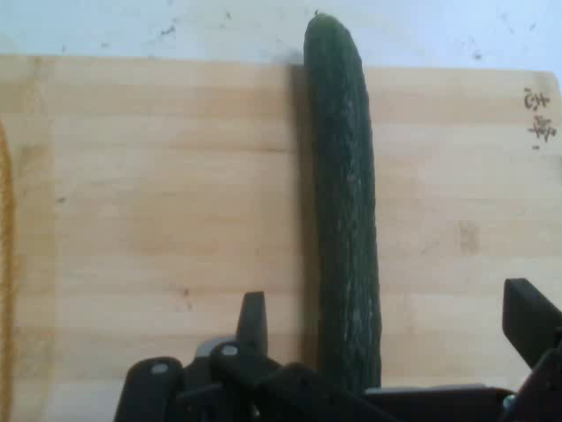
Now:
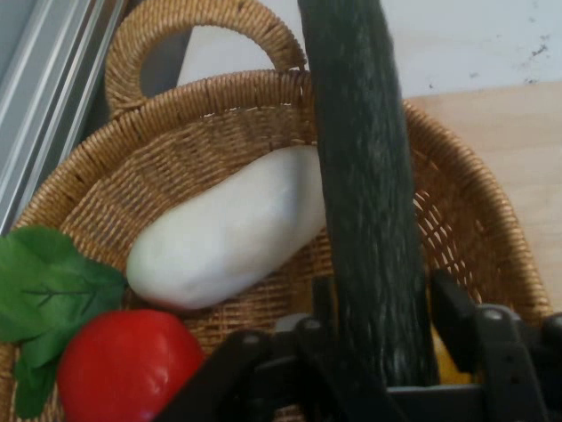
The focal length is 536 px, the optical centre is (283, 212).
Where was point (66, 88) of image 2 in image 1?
out of view
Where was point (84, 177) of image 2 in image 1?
out of view
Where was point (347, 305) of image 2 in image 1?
moved
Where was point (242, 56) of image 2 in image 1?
out of view
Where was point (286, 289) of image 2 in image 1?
out of view
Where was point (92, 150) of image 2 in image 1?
out of view
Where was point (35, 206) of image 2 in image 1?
out of view
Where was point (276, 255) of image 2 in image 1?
out of view
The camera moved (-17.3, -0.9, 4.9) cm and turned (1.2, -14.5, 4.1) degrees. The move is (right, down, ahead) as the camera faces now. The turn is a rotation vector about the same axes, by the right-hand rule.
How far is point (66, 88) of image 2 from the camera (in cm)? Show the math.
In image 1: out of view, so can't triangulate
Depth by eye ≈ 38.6 cm
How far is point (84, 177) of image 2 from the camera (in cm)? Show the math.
In image 1: out of view, so can't triangulate
Depth by eye ≈ 28.6 cm
